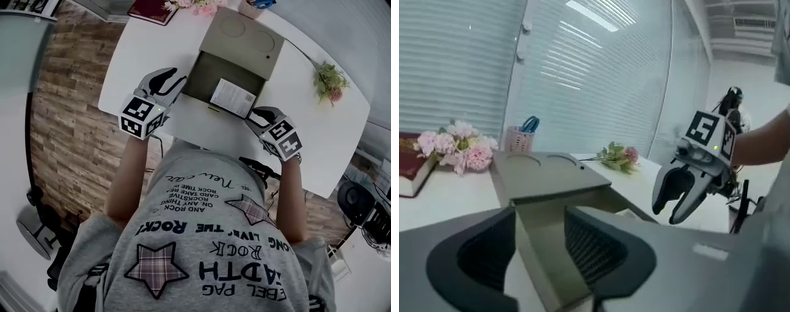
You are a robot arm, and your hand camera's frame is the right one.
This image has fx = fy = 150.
Pixel (x=435, y=151) is at a depth of 17.3 centimeters.
Behind pixel (x=517, y=256), at a greater camera distance, sits pixel (x=646, y=64), by 72.1 centimeters.
Pixel (x=436, y=174) appears at a camera distance of 20.3 centimeters.
From the viewpoint of this photo, pixel (x=529, y=176) is 27.1 centimeters away.
Pixel (x=605, y=191) is at a depth of 36.2 centimeters.
From where the picture was taken, pixel (x=433, y=127) is about 26.8 centimeters away.
